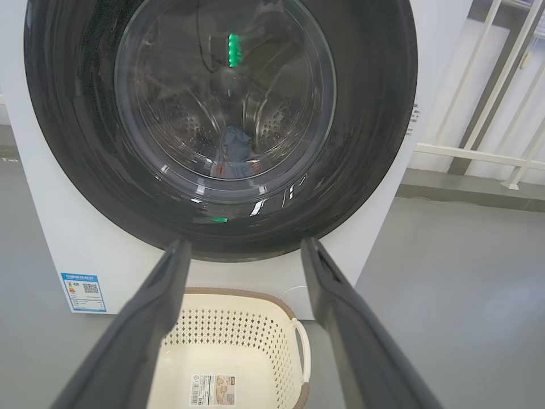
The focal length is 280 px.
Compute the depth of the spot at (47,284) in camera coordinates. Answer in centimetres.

Estimated at 57.0 cm.

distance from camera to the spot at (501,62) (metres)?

It's about 1.137 m away.

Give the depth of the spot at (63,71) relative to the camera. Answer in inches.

It's roughly 11.1 in from the lens.

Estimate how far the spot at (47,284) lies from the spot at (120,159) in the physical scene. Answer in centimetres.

About 43.2 cm.

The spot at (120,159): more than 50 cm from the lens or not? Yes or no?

no

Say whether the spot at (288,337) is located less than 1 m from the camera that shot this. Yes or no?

yes

